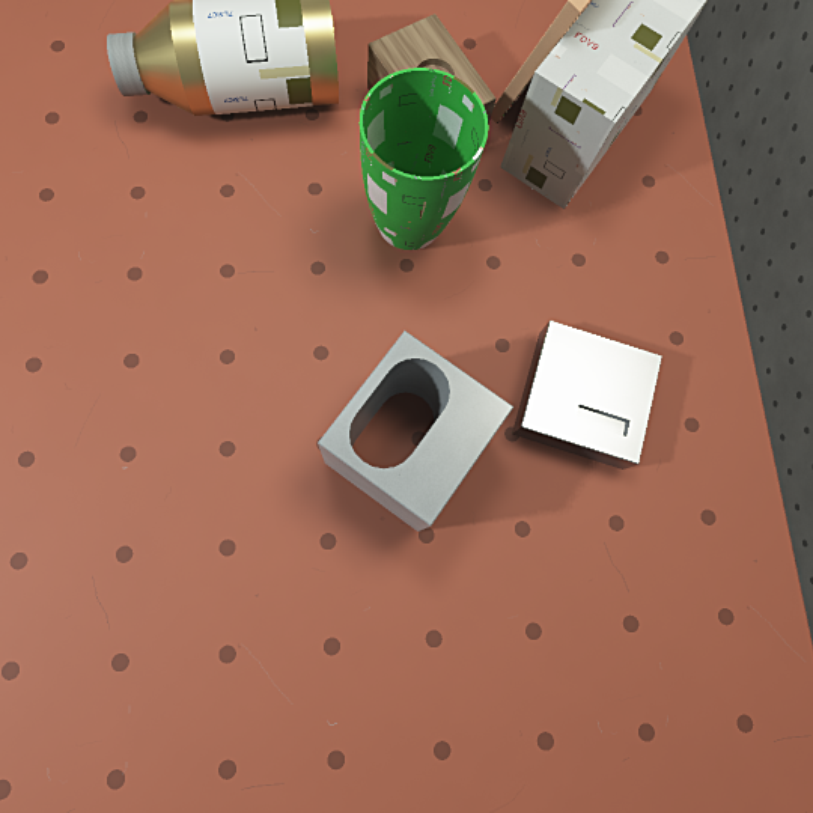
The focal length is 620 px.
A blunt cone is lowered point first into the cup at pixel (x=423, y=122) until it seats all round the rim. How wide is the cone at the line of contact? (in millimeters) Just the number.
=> 55
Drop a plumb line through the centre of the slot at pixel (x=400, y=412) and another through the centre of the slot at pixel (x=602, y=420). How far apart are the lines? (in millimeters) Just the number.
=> 106
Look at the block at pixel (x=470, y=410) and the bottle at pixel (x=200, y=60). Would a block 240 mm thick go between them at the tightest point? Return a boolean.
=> false
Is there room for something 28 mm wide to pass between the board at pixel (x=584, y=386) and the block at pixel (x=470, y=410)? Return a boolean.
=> false
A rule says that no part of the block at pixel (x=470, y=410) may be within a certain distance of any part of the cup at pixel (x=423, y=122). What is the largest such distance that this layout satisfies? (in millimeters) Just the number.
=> 61
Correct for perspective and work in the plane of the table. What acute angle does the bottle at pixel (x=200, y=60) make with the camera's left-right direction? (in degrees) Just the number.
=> 9
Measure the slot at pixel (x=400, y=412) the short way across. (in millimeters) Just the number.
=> 30
